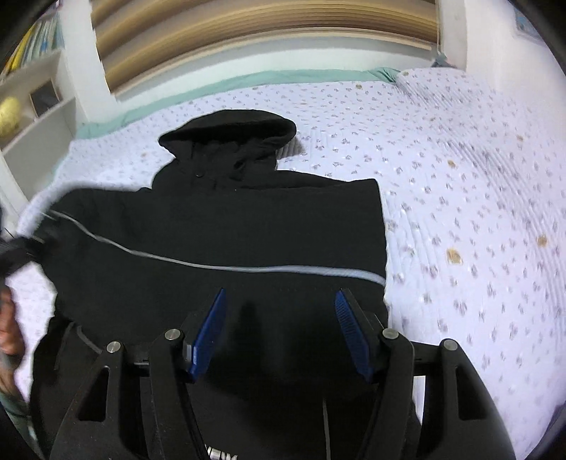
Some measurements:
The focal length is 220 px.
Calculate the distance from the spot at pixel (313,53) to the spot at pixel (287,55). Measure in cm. Approx. 9.1 cm.
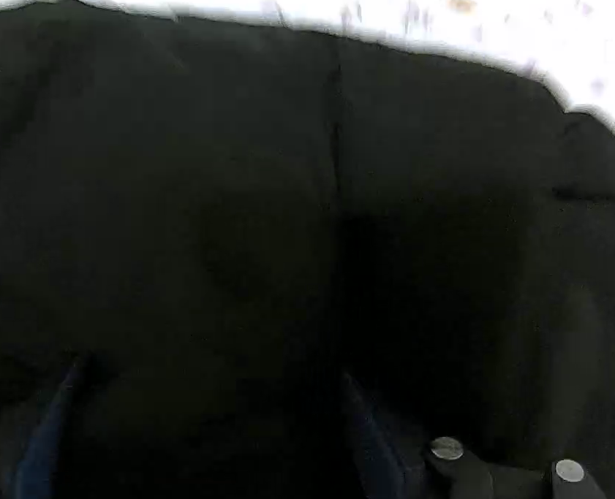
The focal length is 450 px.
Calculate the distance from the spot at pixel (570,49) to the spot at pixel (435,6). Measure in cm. Approx. 8.8 cm.
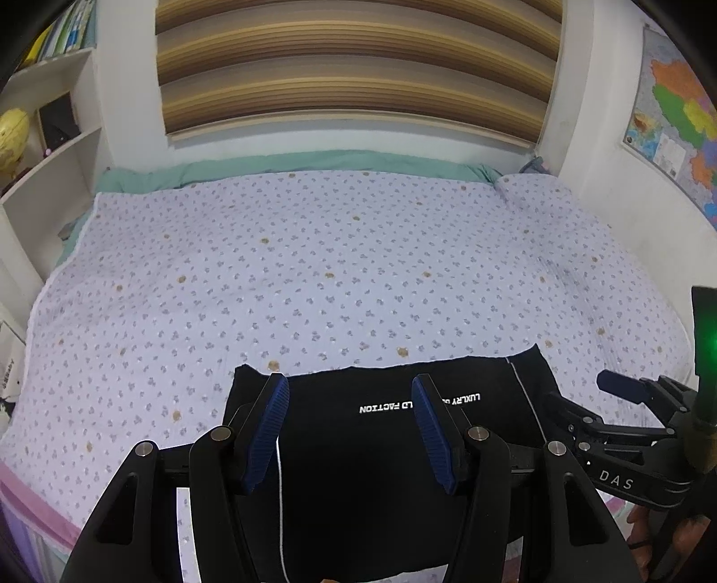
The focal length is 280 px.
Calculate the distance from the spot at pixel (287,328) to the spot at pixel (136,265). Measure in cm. Approx. 46.0 cm.
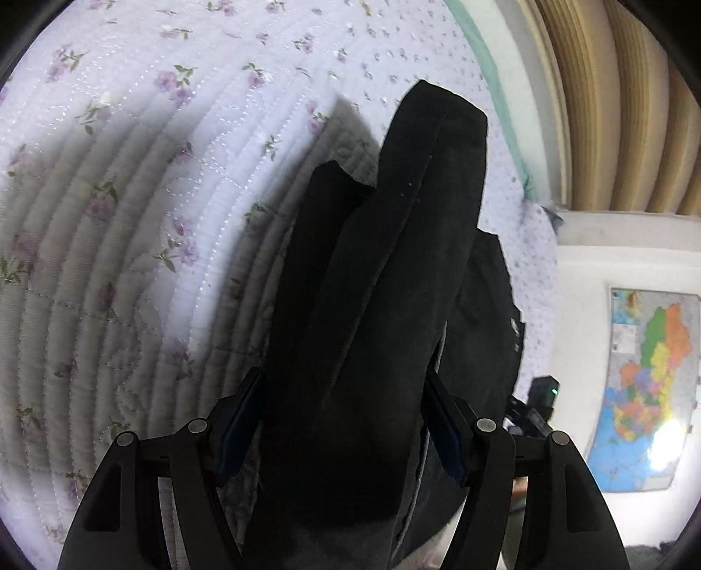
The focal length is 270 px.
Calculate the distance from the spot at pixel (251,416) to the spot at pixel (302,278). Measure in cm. Approx. 6.3 cm.
